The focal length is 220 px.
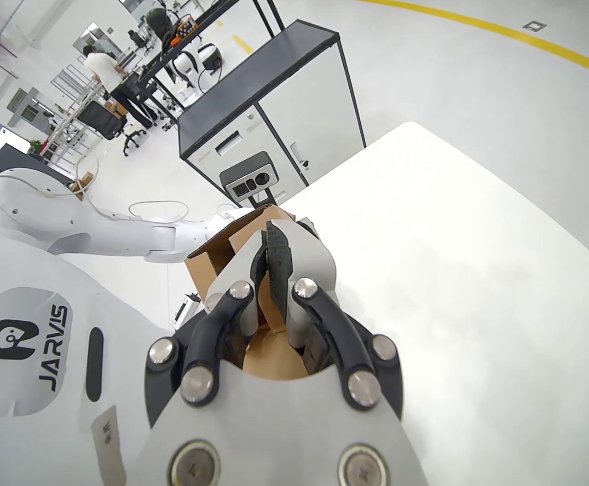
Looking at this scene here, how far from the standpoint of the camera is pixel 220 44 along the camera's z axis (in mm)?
3711

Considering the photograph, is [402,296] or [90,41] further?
[90,41]

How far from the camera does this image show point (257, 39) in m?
3.230

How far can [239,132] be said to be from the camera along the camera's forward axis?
891 mm

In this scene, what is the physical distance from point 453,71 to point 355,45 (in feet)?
4.005

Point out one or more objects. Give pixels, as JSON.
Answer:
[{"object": "carton", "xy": [216, 258]}]

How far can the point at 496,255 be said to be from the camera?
46.6 cm

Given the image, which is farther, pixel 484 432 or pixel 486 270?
pixel 486 270

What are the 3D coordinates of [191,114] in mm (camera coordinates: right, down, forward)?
(-457, -577, 1023)

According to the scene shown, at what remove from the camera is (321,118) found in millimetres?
973

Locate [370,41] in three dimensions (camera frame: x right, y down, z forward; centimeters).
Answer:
(88.7, -207.5, 221.0)

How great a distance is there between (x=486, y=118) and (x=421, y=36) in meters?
1.273

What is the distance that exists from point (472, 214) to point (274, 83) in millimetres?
773

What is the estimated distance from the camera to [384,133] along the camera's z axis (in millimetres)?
1619

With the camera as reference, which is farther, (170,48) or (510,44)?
(510,44)

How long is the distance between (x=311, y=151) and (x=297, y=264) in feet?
3.581

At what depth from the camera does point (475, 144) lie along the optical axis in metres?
1.274

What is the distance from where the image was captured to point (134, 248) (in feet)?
1.408
